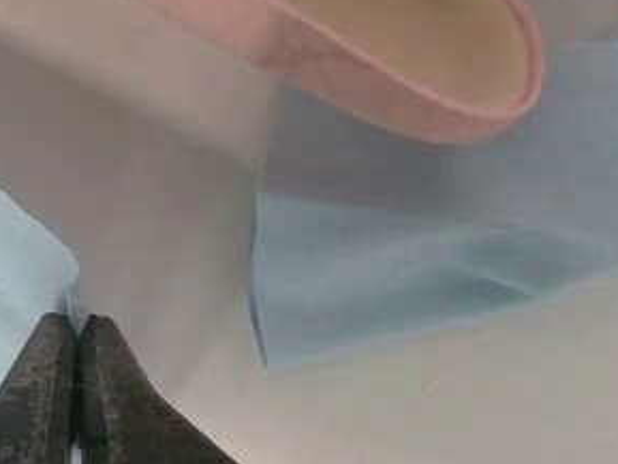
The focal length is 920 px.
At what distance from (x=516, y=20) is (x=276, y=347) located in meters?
0.074

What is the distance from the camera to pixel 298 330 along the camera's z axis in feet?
0.605

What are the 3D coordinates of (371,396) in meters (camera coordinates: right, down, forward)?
(0.011, 0.034, 0.195)

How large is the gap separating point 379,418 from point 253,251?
4.6 cm

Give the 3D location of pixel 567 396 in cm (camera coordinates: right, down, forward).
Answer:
(5.0, 3.3, 20.3)

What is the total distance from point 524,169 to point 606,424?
63 mm

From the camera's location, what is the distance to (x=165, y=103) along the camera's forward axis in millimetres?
182

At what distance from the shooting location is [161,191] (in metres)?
0.183

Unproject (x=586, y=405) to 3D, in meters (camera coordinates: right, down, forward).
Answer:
(0.054, 0.035, 0.204)

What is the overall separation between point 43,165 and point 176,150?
27 millimetres

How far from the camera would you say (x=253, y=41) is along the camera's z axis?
0.447ft

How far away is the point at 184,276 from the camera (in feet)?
0.609

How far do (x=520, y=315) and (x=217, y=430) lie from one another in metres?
0.065

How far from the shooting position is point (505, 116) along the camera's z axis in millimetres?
146

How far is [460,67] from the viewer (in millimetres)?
155

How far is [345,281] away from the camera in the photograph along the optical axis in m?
0.182

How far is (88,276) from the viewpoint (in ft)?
0.596
